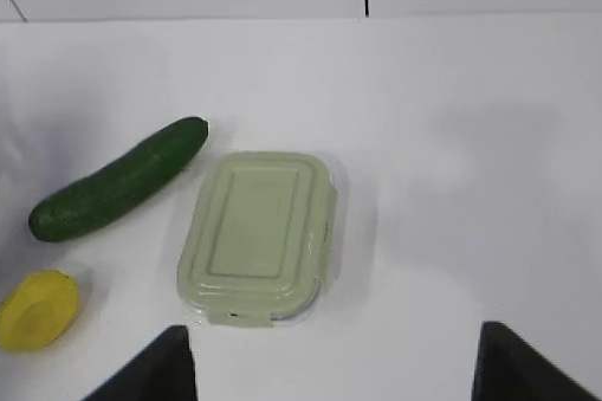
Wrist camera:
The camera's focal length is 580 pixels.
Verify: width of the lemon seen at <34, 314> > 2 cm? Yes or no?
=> yes
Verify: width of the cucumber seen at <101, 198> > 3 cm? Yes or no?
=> yes
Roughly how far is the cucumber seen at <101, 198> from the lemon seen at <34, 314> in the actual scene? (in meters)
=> around 0.107 m
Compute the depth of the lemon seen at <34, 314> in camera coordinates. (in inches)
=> around 17.1 in
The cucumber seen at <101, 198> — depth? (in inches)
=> around 19.1 in
